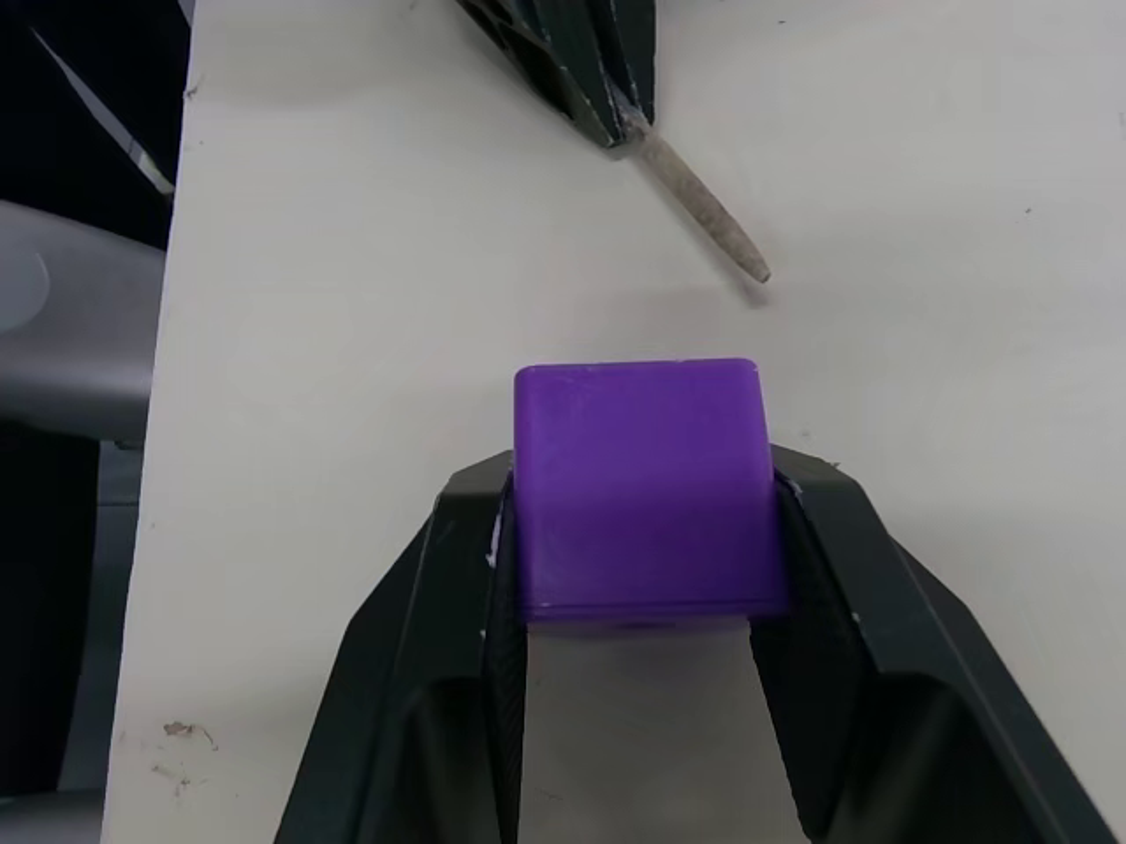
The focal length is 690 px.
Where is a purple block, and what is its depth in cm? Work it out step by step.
Position in the image: (643, 479)
Edges: (644, 362), (652, 617)
Apparent size = √((652 - 644)² + (617 - 362)²) = 255 px
True size ≈ 2.9 cm
Distance from the camera = focal length × true size / apparent size = 690 × 2.9 / 255 = 7.8 cm
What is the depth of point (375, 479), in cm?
10.6
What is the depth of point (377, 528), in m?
0.103
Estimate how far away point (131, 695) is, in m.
0.097
